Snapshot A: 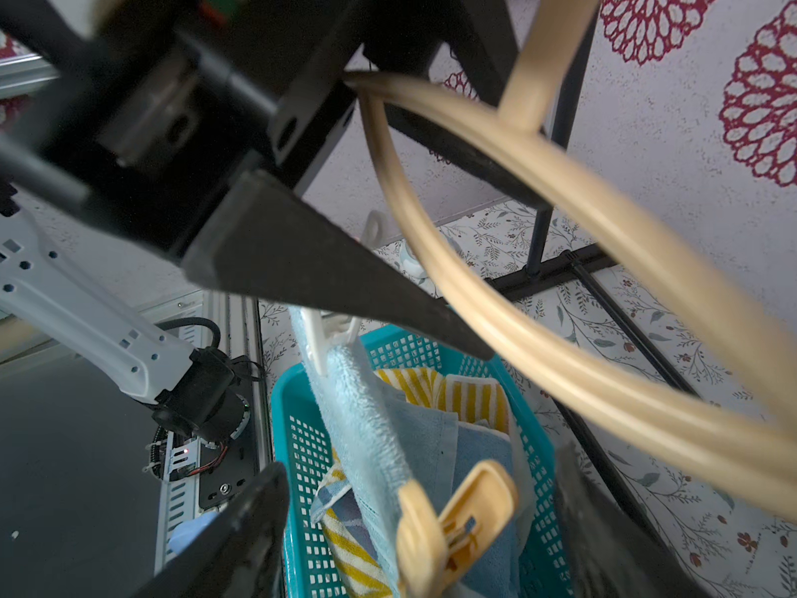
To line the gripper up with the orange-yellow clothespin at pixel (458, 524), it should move 0.9 centimetres right and 0.5 centimetres down.
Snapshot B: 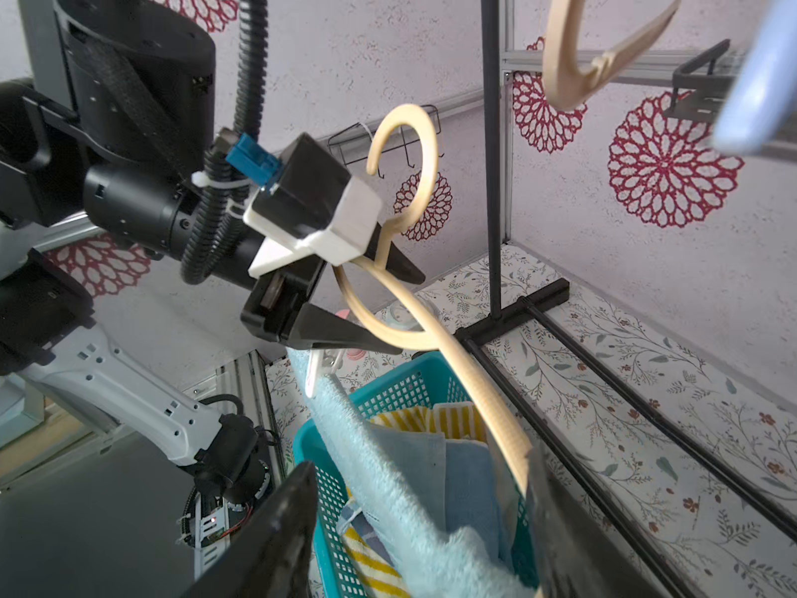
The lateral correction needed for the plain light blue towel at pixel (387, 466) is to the left.
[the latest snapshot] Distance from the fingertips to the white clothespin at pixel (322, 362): 17.6 centimetres.
